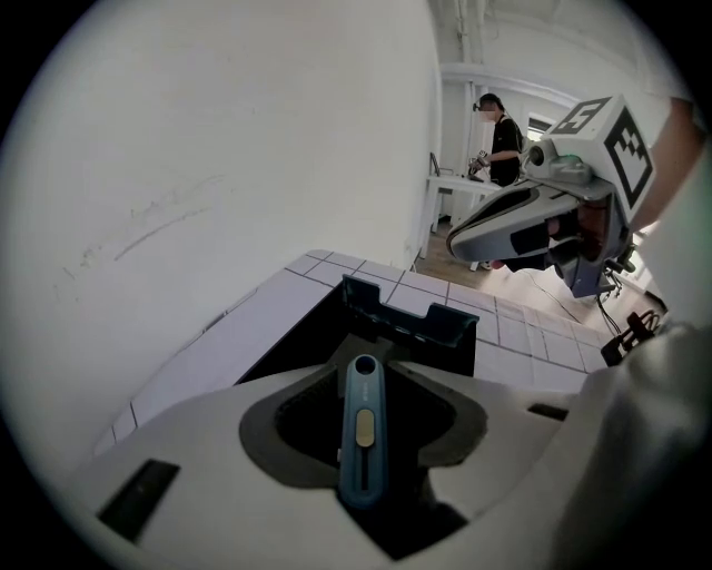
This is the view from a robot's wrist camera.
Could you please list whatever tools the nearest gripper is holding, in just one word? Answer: Knife
Need to know the nearer one: the open black box located at (306,350) or the spot at pixel (468,194). Answer: The open black box located at (306,350)
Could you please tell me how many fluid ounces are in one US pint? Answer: One US pint contains 16 US fluid ounces.
Estimate depth: the spot at pixel (263,147). Report lengths in centimeters. Answer: 16.9cm
Is the distance from the camera to the spot at pixel (495,330) greater than the distance to the spot at pixel (282,269)? (Y/N) Answer: N
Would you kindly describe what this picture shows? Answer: A gripper holds a teal utility knife near an open black box on a white tiled surface, with a second gripper to the right and a person standing by a white table in the background.
Which is farther from the spot the photo was taken from, the spot at pixel (285,198) or the spot at pixel (258,345)? Answer: The spot at pixel (285,198)
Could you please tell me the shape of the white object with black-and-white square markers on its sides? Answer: It is shaped like a cube.
